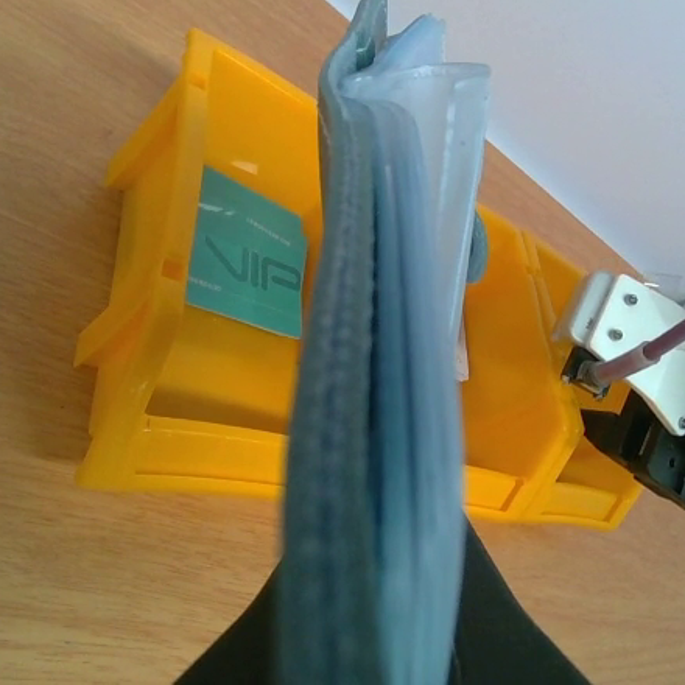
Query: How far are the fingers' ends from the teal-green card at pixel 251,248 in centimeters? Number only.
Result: 22.6
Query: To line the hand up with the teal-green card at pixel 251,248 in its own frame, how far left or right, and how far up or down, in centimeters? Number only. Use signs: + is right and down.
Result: (-6.9, 3.4)
